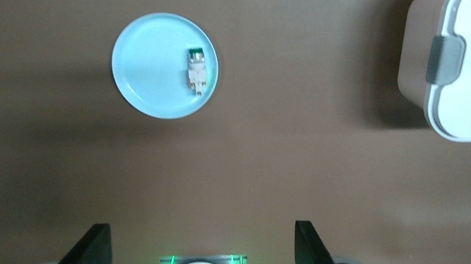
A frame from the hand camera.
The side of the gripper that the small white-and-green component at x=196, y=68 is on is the left.
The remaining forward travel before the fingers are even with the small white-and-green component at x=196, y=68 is 14.7 inches.
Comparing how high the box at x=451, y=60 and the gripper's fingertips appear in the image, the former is higher.
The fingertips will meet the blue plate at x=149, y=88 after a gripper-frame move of 5.0 inches left, 2.7 inches up and 16.1 inches forward.
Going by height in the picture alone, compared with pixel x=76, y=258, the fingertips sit higher.
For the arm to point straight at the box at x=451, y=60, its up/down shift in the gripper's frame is 4.2 inches up.
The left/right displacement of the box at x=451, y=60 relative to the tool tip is 12.0 inches right.
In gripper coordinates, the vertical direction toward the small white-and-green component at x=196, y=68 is up.
